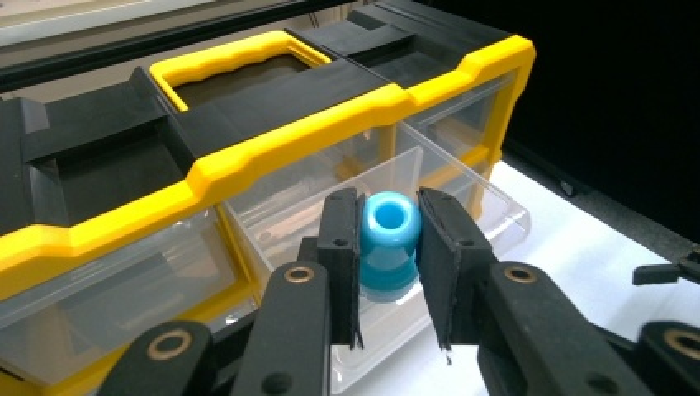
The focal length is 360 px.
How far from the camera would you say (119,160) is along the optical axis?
0.187 m

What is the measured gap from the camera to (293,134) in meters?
0.186

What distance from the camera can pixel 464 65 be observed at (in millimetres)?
246

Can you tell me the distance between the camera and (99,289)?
0.177 metres

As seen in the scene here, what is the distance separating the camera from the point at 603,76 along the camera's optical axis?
107.8 centimetres

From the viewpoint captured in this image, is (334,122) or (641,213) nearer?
(334,122)

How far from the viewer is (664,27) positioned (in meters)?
0.905

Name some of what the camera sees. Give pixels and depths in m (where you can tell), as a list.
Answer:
- pulled-out clear drawer (461,193)
- small blue spool (388,243): 0.094 m

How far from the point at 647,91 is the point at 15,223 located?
1.339 meters

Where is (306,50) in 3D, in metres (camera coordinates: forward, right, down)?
(0.268, -0.033, -0.111)

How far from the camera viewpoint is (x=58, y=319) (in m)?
0.173

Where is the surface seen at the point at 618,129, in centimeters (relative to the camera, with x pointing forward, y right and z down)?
(111.2, 83.8, -21.6)

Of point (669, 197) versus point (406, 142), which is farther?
point (669, 197)

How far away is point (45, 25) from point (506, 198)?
133.6cm

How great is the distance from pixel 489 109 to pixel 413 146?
11.6 cm

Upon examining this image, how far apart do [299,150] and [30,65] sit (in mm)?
950

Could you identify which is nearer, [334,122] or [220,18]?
[334,122]

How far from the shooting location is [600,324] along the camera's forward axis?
1.411 feet
